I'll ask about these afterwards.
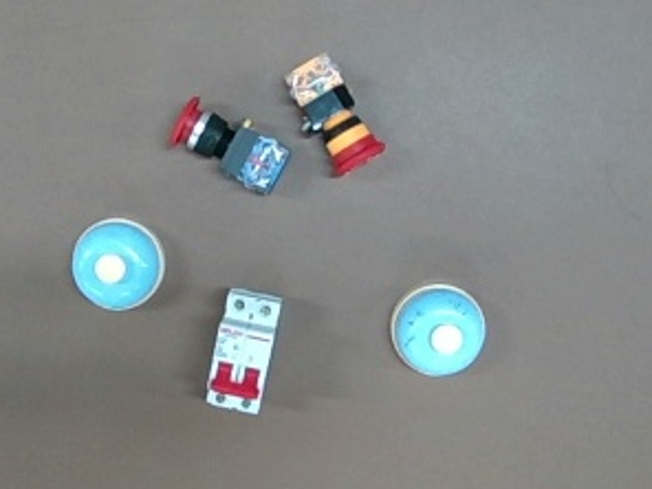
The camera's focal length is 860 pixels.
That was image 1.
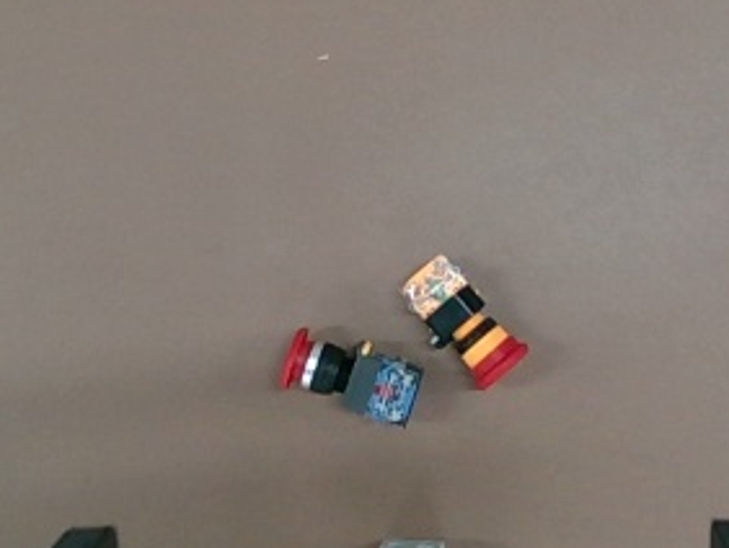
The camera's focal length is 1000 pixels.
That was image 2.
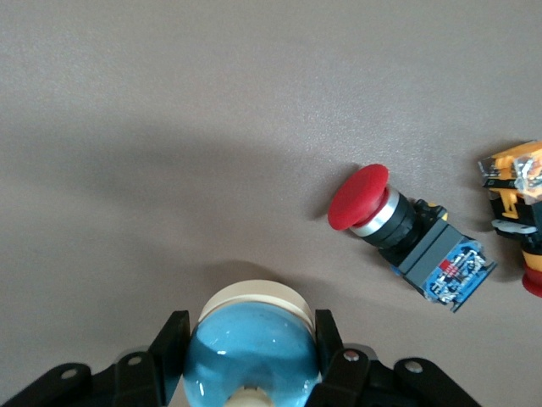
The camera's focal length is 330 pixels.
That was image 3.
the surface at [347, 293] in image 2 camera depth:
61.0 cm
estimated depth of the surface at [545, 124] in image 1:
59.5 cm
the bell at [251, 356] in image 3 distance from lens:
12.5 cm
